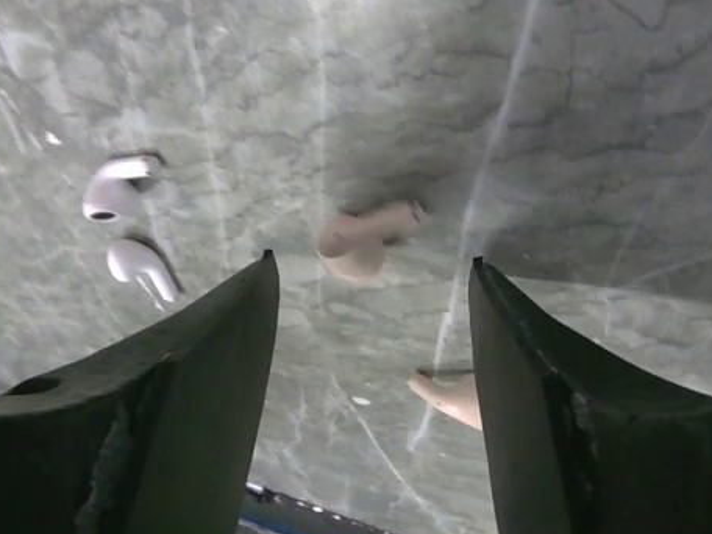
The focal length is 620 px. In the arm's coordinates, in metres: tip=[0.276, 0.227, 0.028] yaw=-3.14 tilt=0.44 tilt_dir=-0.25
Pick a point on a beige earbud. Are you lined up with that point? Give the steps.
Beige earbud: pixel (353, 239)
Going straight down, the gripper lands at: (383, 253)
Error right in the picture ~ -0.007 m
Error up in the picture ~ 0.004 m
Picture right, in the arm's axes = (cos(yaw), sin(yaw)) = (cos(-3.14), sin(-3.14)) = (-1.000, -0.002)
Picture up, in the arm's axes = (-sin(yaw), cos(yaw)) = (0.002, -1.000)
Move = error right * picture right + error up * picture up = -0.007 * (-1.000, -0.002) + 0.004 * (0.002, -1.000) = (0.007, -0.004) m
New position = tip + move = (0.276, 0.227) + (0.007, -0.004) = (0.283, 0.223) m
Length of the move = sqrt(0.007**2 + (-0.004)**2) = 0.008 m
Lined up (within 0.02 m)? 0.008 < 0.02, so yes
